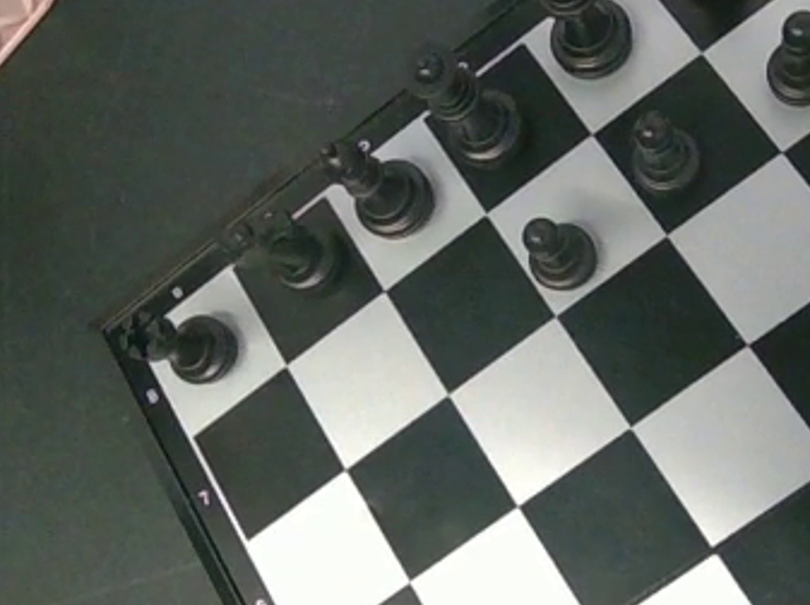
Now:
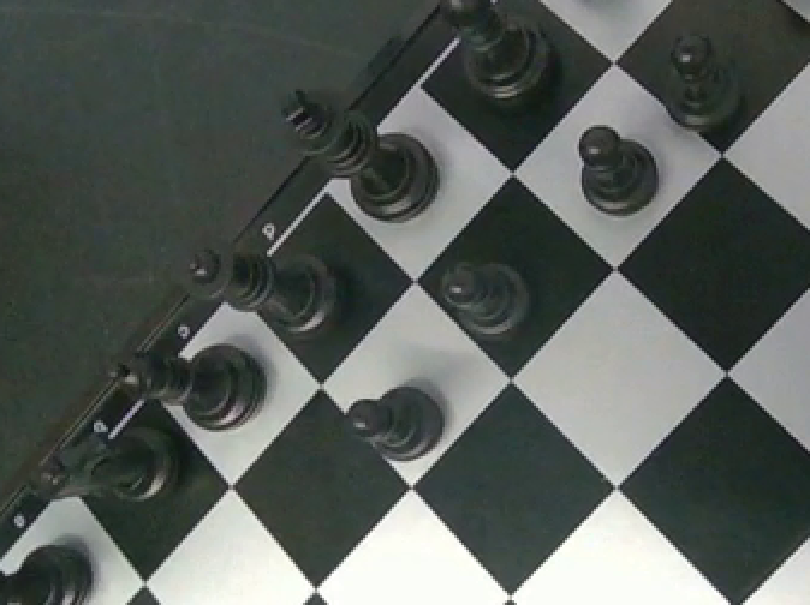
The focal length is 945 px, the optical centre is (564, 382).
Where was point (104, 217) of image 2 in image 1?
[295, 39]
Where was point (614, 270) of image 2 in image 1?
[780, 153]
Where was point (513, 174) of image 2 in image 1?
[702, 53]
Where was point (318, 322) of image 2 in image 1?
[496, 155]
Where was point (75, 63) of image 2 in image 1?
out of view
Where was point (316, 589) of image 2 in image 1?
[448, 394]
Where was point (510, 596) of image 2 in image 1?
[631, 426]
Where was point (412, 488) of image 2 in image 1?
[556, 317]
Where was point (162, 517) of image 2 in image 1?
[313, 308]
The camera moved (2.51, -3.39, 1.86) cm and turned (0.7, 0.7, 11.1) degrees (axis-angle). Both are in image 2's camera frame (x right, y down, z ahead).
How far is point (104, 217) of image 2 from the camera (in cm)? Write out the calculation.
Match in image 1: (295, 39)
Lens distortion: small
With the camera's turn undone = (295, 39) rotated by (-0.7, -0.7, -11.1) degrees = (224, 110)
Disparity in x = 224 − 104 = 120 px
Pixels from centre = 224 − 564 = -340 px
Depth = (focal length × move right − pixels from centre × move ahead) / disparity = (945 × 2.51 − (-340) × 1.86) / 120 = (2371.95 − (-632.4)) / 120 = 3004.35 / 120 = 25.0 cm
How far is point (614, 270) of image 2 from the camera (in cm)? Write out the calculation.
Match in image 1: (780, 153)
Lens distortion: small
With the camera's turn undone = (780, 153) rotated by (-0.7, -0.7, -11.1) degrees = (721, 130)
Disparity in y = 130 − 270 = -140 px
Pixels from centre = 130 − 382 = -252 px
Depth = (focal length × move down − pixels from centre × move ahead) / disparity = (945 × (-3.39) − (-252) × 1.86) / (-140) = (-3203.55 − (-468.72)) / (-140) = -2734.83 / (-140) = 19.5 cm
